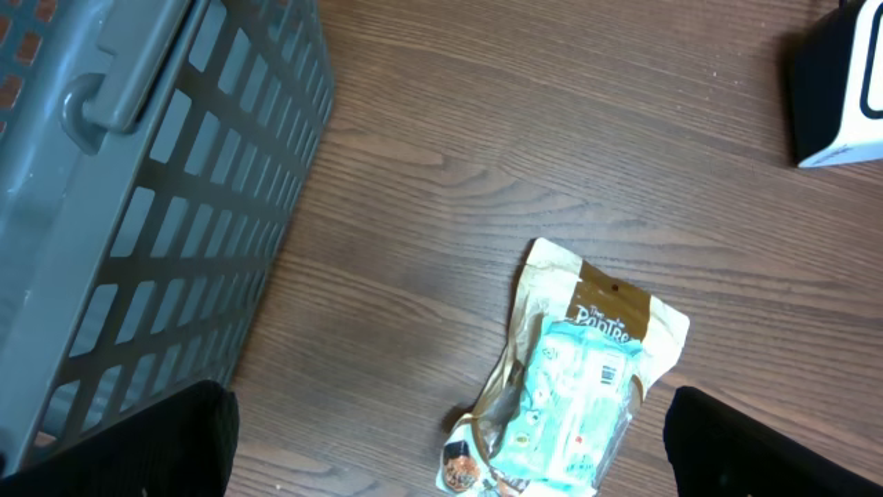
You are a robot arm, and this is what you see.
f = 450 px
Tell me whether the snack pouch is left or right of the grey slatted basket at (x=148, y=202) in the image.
right
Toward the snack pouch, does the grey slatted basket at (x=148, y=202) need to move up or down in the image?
down
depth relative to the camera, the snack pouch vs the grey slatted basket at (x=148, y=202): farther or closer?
farther
